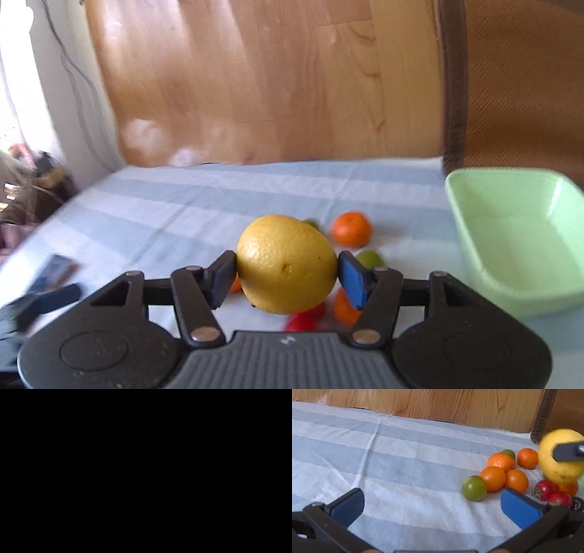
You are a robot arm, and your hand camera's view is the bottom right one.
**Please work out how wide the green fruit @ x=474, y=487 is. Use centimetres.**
2.8 centimetres

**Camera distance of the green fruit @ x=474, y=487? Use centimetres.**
22.2 centimetres

